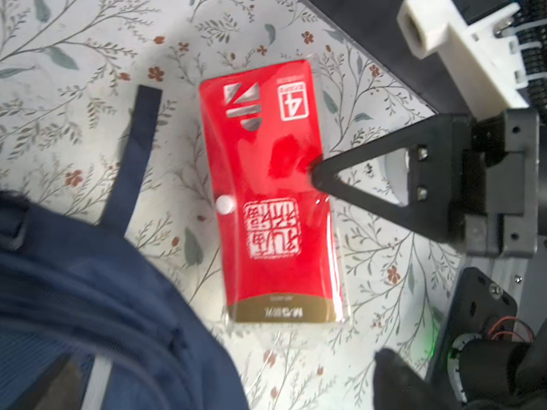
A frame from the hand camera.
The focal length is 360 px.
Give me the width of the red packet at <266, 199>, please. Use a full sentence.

The real width of the red packet at <266, 199> is roughly 0.072 meters.

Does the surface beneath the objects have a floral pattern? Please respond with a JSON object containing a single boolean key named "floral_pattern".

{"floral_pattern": true}

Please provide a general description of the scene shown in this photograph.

A red package with a brown band at one end and white markings lies on a light surface patterned with leaves and small flowers. A dark blue fabric item with a strap occupies the lower left. Black gripper and mechanical parts, along with a white component, are visible on the right.

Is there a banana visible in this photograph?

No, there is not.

